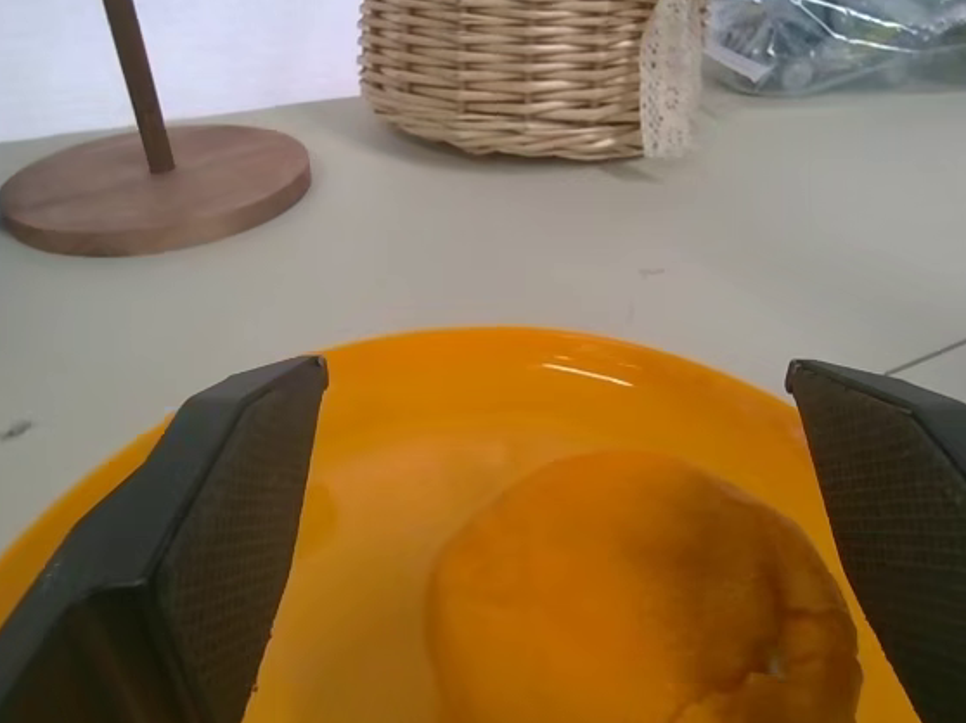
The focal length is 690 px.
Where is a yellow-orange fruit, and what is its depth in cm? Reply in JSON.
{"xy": [634, 602], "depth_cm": 10.1}
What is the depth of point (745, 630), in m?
0.10
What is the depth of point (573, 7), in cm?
31.2
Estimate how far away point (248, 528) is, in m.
0.07
